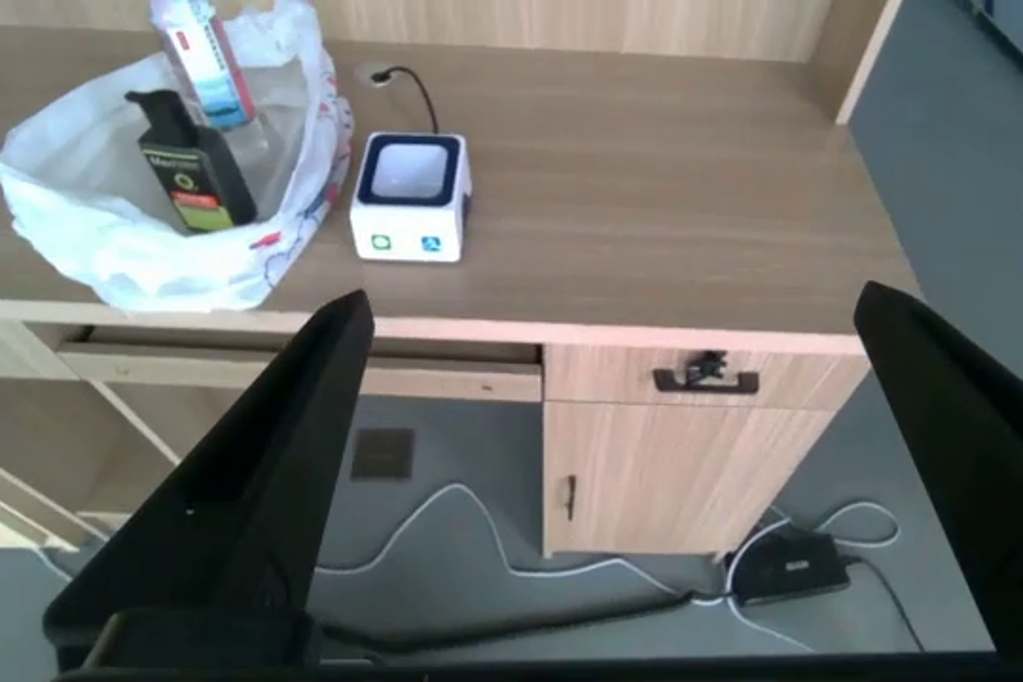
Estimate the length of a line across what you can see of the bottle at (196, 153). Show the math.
Physical size ≈ 6.9 cm
Edges: (158, 176), (222, 138)
Size in pixels = √((222 − 158)² + (176 − 138)²) = 74 px
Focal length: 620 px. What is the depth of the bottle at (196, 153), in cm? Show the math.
Distance from the camera = focal length × physical size / size in pixels = 620 × 6.9 / 74 = 57.8 cm
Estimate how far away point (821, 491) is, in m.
1.27
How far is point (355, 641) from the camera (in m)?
1.07
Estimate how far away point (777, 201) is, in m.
0.67
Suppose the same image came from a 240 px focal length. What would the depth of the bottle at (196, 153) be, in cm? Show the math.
Distance from the camera = focal length × physical size / size in pixels = 240 × 6.9 / 74 = 22.4 cm
